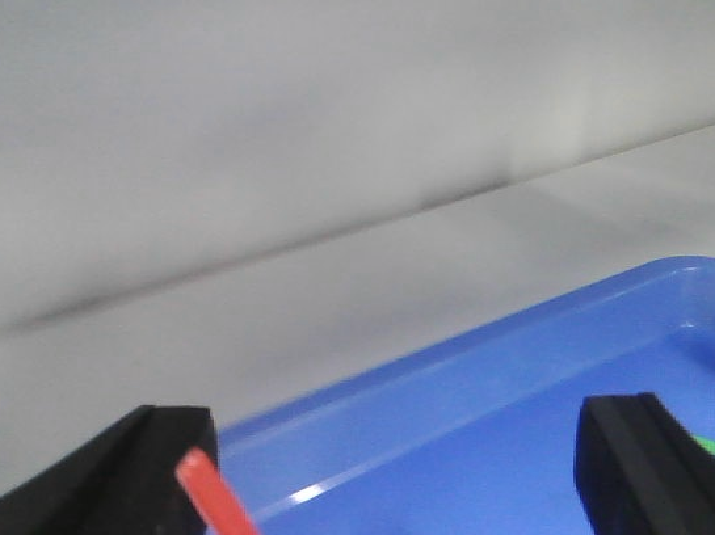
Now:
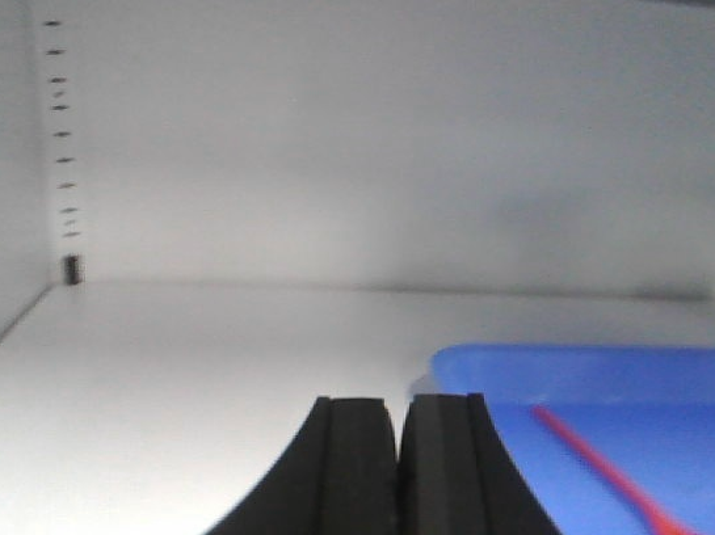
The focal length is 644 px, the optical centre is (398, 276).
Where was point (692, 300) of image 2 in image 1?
[487, 191]
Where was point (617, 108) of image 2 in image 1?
out of view
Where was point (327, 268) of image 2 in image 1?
out of view
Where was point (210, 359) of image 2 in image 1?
out of view
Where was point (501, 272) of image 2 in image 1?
[234, 237]
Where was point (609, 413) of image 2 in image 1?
[371, 487]
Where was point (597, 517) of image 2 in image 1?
out of view
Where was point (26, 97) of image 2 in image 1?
out of view
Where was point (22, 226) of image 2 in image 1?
out of view
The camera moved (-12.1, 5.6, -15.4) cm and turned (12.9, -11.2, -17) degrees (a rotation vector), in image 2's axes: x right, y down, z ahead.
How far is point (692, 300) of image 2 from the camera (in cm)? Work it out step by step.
Same point in image 1: (487, 191)
Lens distortion: small
With the camera's turn undone = (487, 191) rotated by (-12.9, 11.2, 17) degrees = (620, 385)
Disparity in y = 385 - 300 = 85 px
Pixels from centre = 385 - 276 = 109 px
Depth = (focal length * move down - pixels from centre * move ahead) / disparity = (644 * 5.6 - 109 * (-15.4)) / 85 = (3606.4 - (-1678.6)) / 85 = 5285 / 85 = 62.2 cm
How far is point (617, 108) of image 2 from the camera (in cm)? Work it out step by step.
Same point in image 1: out of view, so can't triangulate
Depth by eye ~ 55.7 cm
